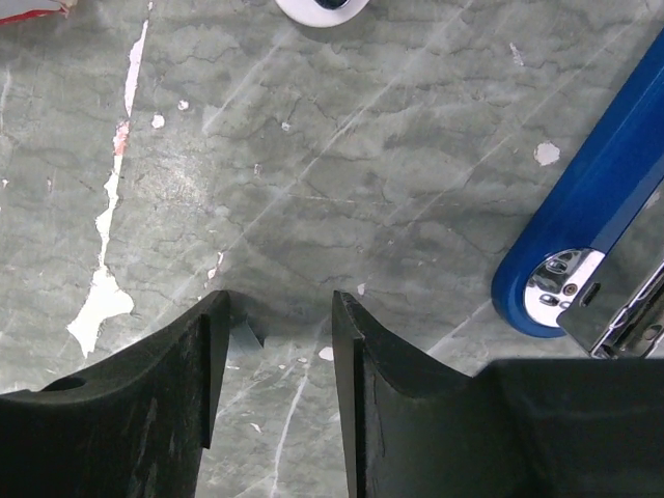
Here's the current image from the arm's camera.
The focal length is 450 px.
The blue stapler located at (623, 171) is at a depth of 13.1 cm.
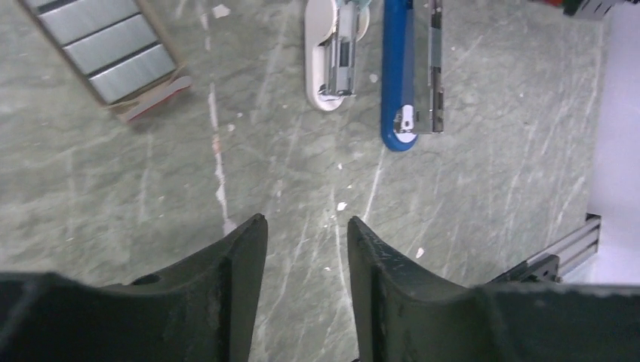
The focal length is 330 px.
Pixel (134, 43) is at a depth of 14.5 cm.
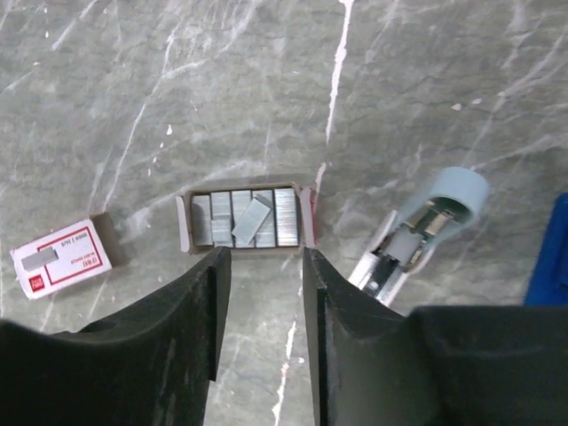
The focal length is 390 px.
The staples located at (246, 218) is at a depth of 23.1 cm.
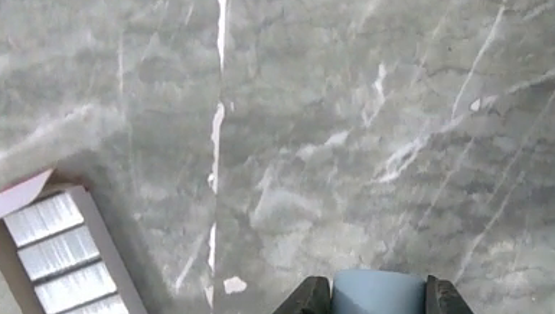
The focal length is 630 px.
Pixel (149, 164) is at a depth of 23.1 cm.
